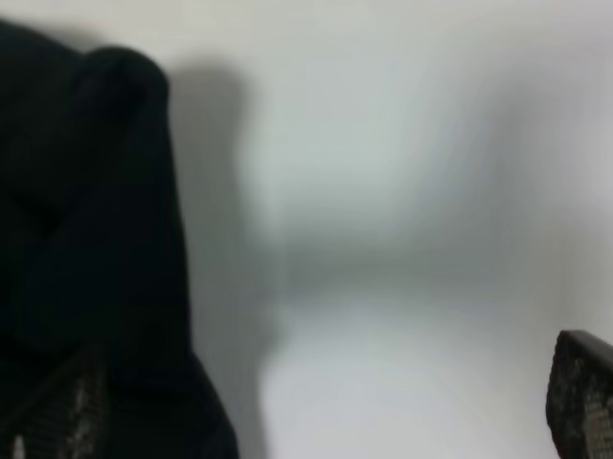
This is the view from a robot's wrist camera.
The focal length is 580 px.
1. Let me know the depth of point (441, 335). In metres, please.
0.281 m
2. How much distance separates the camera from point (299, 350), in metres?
0.256 m
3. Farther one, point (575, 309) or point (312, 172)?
point (575, 309)
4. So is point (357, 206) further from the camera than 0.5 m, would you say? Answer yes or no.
no
